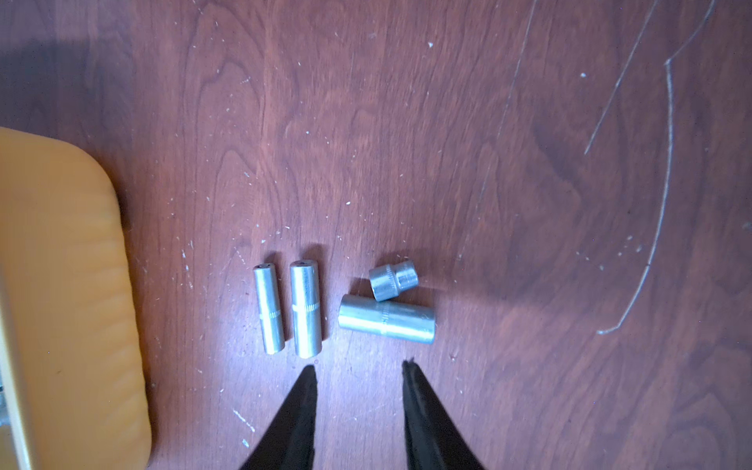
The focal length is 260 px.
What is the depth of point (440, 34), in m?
0.122
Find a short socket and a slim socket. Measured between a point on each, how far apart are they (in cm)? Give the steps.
Short socket: pixel (393, 279), depth ≈ 12.6 cm
Slim socket: pixel (264, 271), depth ≈ 14.3 cm
Offset in the image plane ≈ 6.8 cm
Depth offset = 14.3 - 12.6 = 1.7 cm
Distance = sqrt(offset in the image plane^2 + depth offset^2) = sqrt(6.8^2 + 1.7^2) = 7.0 cm
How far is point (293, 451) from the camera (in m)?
0.066
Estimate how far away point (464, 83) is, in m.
0.123
